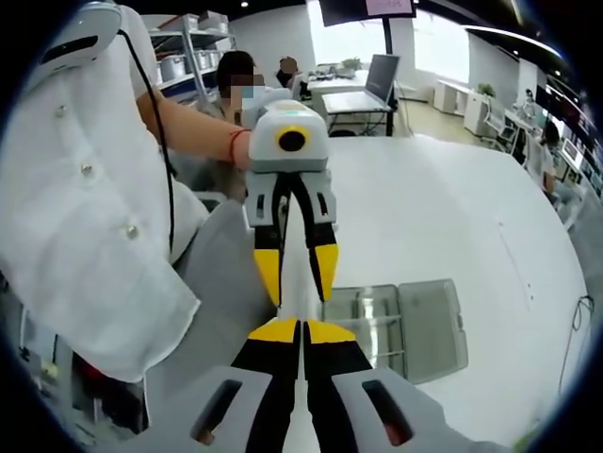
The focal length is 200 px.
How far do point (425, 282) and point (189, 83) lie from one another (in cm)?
273.6

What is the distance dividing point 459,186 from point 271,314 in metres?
0.61

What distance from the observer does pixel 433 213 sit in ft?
1.34

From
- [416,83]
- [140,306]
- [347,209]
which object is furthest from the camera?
[416,83]

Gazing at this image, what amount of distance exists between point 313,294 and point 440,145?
77.0cm

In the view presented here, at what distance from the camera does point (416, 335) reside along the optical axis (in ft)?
0.76

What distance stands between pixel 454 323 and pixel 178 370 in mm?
402

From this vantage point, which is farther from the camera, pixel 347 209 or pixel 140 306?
pixel 347 209

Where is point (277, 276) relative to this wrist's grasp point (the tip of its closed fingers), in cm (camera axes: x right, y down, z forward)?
(-2.5, -2.4, 3.9)

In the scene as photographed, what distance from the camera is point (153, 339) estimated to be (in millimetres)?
150

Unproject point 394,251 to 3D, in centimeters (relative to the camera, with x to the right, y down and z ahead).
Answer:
(18.1, 4.0, 36.2)

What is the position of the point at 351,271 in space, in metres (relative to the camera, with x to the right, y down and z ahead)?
(0.090, 0.073, 0.351)

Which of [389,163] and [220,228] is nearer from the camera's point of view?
[220,228]

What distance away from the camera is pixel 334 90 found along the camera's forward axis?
1680 mm

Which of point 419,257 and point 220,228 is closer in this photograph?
point 220,228

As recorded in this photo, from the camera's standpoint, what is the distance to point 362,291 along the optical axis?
286mm

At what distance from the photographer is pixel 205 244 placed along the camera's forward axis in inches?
10.61

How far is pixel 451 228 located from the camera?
370 mm

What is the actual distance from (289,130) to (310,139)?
0.02 m

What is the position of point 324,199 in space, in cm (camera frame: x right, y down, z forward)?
(2.1, -3.0, 18.8)

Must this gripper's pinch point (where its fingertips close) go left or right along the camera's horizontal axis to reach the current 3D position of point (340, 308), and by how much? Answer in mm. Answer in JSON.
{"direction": "right", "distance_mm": 59}

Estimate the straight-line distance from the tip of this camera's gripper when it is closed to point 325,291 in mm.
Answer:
47

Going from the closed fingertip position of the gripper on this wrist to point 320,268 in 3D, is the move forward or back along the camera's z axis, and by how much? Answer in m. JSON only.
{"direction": "forward", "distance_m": 0.044}

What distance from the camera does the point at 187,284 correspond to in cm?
23.2

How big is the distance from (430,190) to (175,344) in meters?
0.63

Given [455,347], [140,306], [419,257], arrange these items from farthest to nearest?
1. [419,257]
2. [455,347]
3. [140,306]

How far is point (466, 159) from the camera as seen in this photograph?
54.4 centimetres
